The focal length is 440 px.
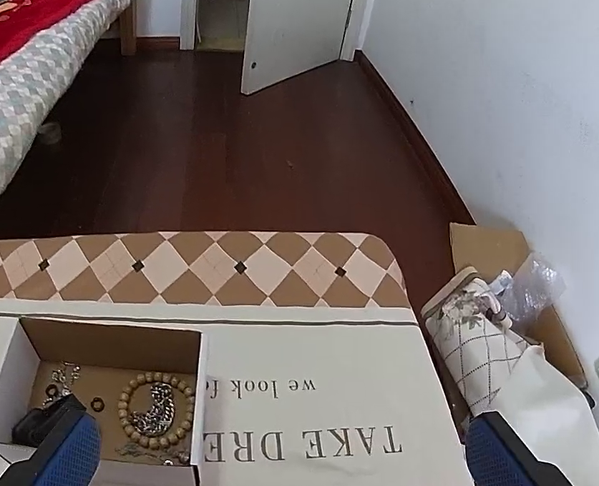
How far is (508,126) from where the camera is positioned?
1115 millimetres

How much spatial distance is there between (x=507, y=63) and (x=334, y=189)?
684mm

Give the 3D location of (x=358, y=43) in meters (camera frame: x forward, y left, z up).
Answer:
(2.270, -0.330, 1.114)

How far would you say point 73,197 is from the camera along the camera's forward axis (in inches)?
48.01

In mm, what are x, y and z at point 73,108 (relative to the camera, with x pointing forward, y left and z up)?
(1604, 924, 582)

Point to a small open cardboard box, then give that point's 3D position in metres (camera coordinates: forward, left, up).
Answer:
[13,375], at (0.319, 0.254, -0.112)

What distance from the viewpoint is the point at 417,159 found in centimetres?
166.6

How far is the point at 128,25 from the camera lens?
6.358ft

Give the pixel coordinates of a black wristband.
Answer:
(35,427)

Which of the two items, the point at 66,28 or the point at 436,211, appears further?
the point at 436,211

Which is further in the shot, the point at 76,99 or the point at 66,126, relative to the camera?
the point at 76,99

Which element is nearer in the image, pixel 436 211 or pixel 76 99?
pixel 436 211

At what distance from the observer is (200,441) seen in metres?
0.30

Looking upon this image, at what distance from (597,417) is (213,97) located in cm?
174.3

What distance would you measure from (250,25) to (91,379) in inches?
61.19

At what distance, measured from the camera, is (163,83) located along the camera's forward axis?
6.007 ft

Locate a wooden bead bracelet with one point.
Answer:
(128, 400)

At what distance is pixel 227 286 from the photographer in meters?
0.49

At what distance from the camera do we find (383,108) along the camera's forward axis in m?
1.96

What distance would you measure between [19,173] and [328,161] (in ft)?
3.54
